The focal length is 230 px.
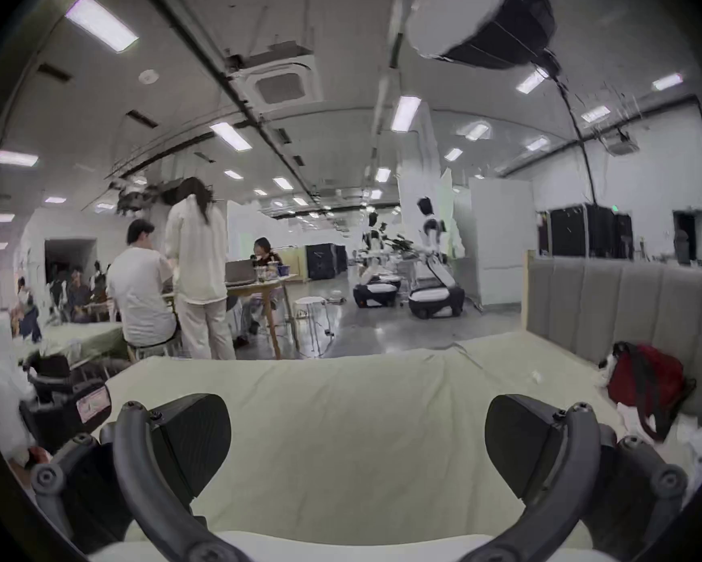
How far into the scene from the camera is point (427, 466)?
1.082 ft

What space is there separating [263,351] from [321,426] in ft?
6.40

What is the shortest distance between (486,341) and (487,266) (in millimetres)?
2178

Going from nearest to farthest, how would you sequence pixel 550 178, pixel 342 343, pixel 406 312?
pixel 342 343
pixel 406 312
pixel 550 178

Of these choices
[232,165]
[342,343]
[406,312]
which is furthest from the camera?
[232,165]

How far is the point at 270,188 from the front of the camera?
24.023ft

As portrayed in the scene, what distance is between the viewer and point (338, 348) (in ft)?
7.01

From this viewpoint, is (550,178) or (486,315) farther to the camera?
(550,178)

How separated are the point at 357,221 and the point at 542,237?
577.9 centimetres

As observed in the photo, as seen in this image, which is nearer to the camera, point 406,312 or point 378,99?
point 406,312

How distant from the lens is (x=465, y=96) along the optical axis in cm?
406.9

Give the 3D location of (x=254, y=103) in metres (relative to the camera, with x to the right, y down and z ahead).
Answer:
(-1.403, -2.530, 2.460)

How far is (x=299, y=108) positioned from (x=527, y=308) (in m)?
6.21

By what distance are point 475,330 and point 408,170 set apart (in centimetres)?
471.3

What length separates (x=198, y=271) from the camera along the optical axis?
1234 millimetres

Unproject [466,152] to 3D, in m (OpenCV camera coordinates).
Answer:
(3.511, -3.970, 5.770)

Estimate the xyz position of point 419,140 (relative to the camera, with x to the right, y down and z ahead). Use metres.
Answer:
(1.766, -3.727, 5.159)

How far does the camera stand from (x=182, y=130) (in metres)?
3.49

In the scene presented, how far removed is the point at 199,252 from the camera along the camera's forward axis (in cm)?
123.6

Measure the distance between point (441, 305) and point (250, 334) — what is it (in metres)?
2.31

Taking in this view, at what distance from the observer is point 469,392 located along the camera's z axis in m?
0.54

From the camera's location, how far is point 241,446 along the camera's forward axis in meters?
0.41
